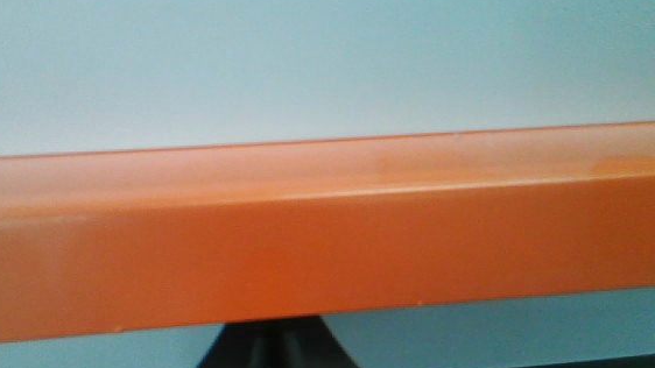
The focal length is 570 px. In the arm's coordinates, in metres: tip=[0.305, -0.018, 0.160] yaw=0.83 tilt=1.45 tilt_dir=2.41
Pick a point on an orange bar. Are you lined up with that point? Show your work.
Orange bar: pixel (282, 243)
Spot straight below the gripper: (271, 324)
Error right in the picture ≈ 0.001 m
Error up in the picture ≈ -0.018 m (as if seen from straight overhead; perspective puts the point's pixel above the landing spot)
Picture right, in the arm's axes = (cos(yaw), sin(yaw)) = (cos(0.83), sin(0.83)) = (0.675, 0.738)
Picture up, in the arm's axes = (-sin(yaw), cos(yaw)) = (-0.738, 0.675)
Move = error right × picture right + error up × picture up = 0.001 × (0.675, 0.738) + (-0.018) × (-0.738, 0.675) = (0.014, -0.011) m
Target = tip + move = (0.305, -0.018) + (0.014, -0.011) = (0.319, -0.029) m
Length of the move = √(0.014² + (-0.011)²) = 0.018 m
Lined up (within 0.02 m)? 0.018 < 0.02, so yes
